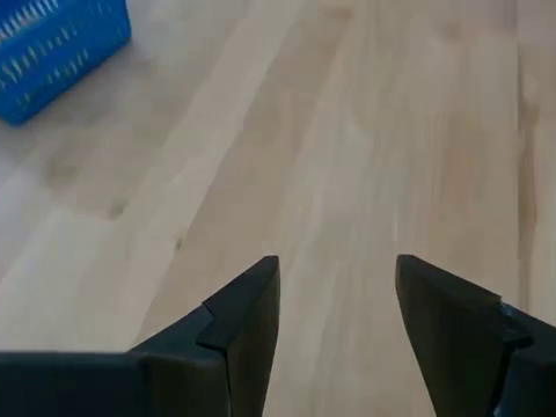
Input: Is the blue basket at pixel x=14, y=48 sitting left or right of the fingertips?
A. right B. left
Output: B.
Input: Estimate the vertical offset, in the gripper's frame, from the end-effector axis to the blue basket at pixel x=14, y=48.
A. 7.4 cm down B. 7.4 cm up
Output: B.
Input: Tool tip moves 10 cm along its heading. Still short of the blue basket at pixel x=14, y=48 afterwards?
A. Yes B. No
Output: A.
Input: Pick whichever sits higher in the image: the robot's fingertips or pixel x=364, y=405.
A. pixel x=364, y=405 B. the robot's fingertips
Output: B.
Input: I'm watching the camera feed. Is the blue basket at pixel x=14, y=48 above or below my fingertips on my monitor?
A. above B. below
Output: A.
